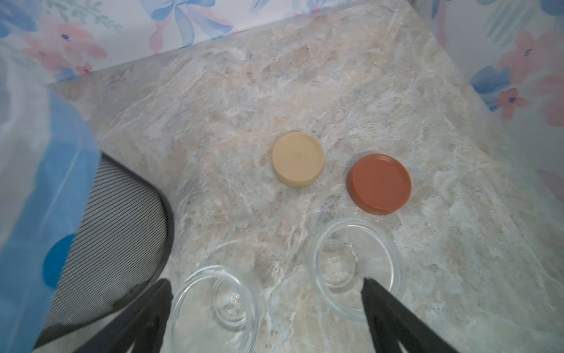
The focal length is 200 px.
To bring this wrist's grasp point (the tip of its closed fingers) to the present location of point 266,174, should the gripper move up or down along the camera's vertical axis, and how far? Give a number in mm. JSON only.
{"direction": "up", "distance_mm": 54}

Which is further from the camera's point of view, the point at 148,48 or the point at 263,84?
the point at 148,48

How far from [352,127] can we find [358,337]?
0.287m

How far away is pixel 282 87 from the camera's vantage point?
15.23 inches

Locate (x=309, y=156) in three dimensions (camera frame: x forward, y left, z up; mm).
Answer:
(312, -62, 30)

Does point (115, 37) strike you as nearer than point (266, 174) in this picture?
No

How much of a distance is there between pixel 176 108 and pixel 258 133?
0.176 meters

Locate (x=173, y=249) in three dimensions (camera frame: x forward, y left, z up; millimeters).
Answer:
(299, 145, -103)

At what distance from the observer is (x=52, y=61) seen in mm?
433

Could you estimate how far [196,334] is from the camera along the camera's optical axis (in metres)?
0.260

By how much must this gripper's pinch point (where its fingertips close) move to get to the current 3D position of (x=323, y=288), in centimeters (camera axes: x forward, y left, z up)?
(17.0, -7.2, -8.9)

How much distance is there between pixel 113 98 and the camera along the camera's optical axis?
41.7 cm

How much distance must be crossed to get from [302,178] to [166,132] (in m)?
0.266

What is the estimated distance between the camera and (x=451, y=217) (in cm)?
28.5

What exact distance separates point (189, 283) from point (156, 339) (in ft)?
0.738

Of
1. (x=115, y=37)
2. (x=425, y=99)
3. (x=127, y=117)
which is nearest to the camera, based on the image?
(x=425, y=99)

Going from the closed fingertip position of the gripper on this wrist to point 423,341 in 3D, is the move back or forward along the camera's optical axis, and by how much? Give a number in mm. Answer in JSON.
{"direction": "back", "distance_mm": 35}

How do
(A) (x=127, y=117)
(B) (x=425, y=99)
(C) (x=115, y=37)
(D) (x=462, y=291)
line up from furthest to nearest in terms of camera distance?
1. (C) (x=115, y=37)
2. (A) (x=127, y=117)
3. (B) (x=425, y=99)
4. (D) (x=462, y=291)

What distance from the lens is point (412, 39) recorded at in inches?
15.86

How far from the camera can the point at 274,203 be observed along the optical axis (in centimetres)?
31.0

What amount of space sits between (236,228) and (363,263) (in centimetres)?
18.6

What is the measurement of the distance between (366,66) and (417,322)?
0.429 metres

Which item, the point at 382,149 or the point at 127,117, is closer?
the point at 382,149

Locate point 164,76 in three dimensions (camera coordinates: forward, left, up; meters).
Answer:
(0.424, 0.227, 0.201)

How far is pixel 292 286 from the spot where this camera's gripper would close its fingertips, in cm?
19.8

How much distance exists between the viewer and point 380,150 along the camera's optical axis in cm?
32.5

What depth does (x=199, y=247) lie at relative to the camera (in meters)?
0.297
